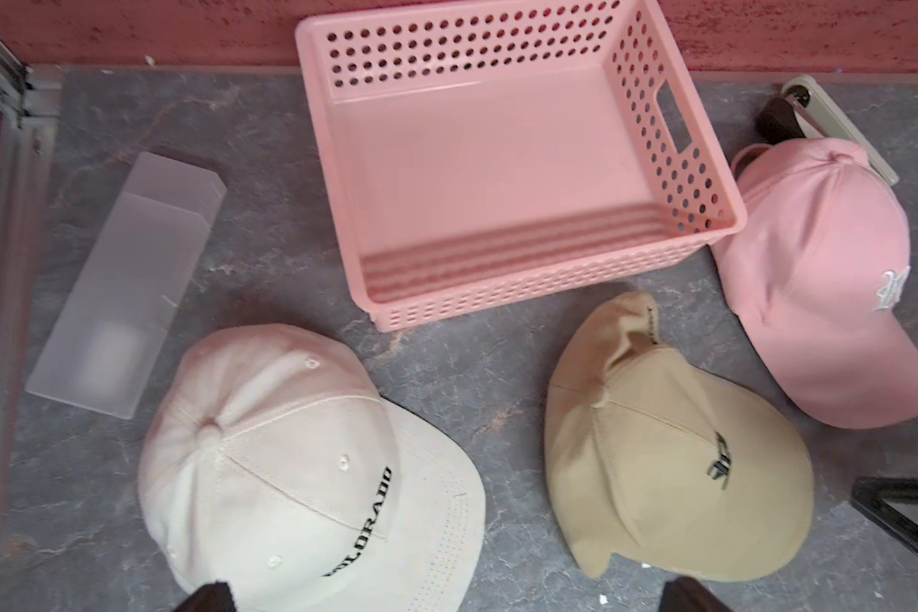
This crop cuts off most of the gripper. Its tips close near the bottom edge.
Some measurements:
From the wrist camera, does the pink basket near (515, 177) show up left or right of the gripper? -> right
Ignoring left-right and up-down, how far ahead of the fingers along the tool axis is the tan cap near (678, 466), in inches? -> 7.2
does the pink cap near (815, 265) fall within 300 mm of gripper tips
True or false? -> false
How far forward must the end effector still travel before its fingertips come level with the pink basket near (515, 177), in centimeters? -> 41.6
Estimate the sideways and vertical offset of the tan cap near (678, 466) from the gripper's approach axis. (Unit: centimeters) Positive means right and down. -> [16.3, 12.2]
